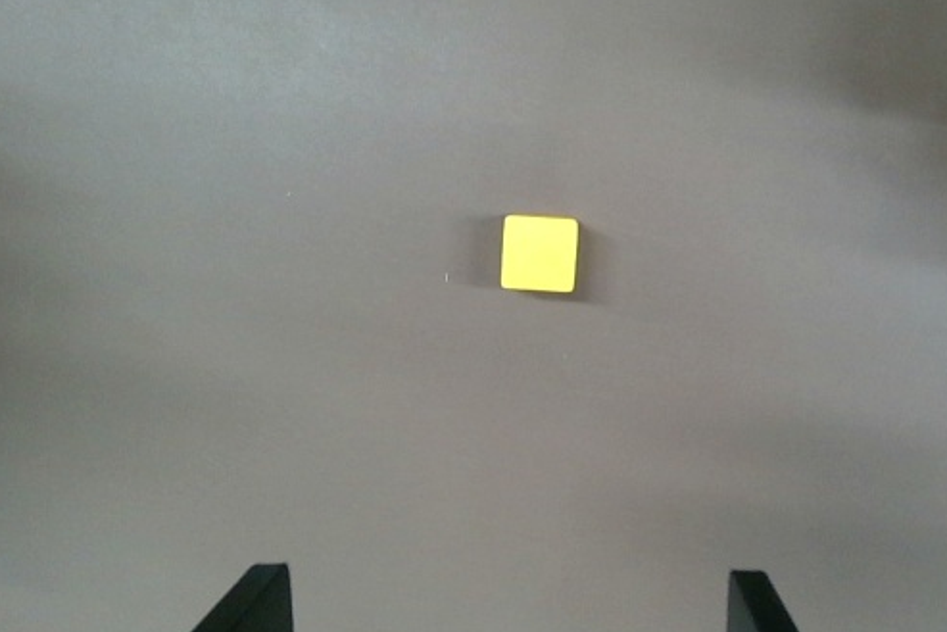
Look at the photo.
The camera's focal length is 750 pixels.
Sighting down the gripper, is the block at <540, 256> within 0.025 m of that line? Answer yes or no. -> No
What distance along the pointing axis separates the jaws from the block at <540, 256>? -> Approx. 0.351 m
